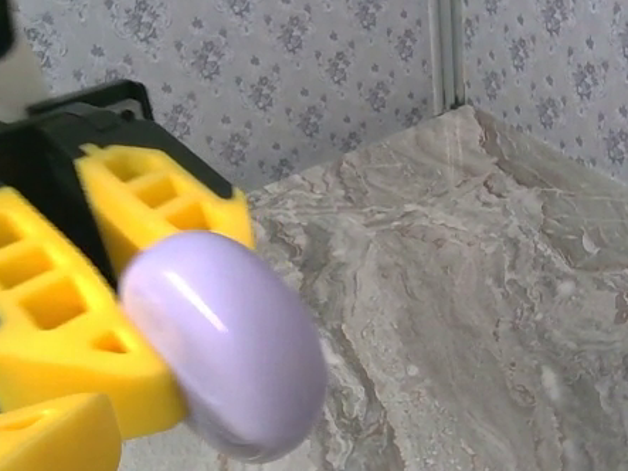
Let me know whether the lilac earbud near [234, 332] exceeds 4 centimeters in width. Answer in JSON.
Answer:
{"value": false}
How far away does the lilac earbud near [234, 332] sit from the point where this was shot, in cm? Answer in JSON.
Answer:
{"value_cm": 9.5}
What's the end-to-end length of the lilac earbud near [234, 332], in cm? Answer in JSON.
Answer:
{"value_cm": 4.5}
